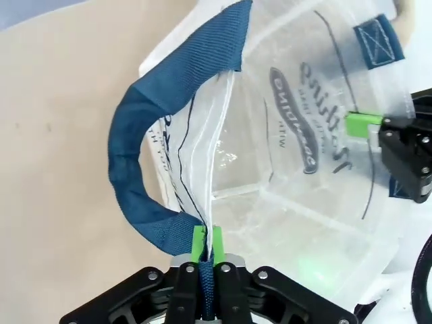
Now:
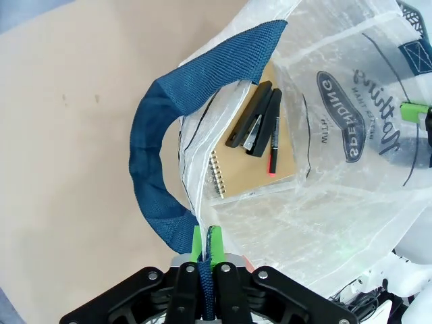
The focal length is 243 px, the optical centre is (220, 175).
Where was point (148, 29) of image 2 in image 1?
[100, 53]
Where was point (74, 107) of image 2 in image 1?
[27, 138]
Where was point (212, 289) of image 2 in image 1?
on the gripper
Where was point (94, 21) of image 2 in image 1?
[45, 44]
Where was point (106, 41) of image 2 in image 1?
[58, 67]
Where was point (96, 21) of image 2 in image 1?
[47, 45]
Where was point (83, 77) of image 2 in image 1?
[35, 106]
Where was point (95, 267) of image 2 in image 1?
[59, 292]
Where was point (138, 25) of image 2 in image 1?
[90, 49]
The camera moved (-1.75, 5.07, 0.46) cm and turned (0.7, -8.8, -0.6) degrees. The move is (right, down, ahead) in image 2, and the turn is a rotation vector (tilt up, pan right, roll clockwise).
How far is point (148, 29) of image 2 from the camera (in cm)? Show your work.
Same point in image 1: (100, 53)
Lens distortion: too large to triangulate
Depth ~ 33.9 cm
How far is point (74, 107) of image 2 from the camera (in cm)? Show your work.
Same point in image 1: (27, 138)
Lens distortion: too large to triangulate
Depth ~ 33.0 cm
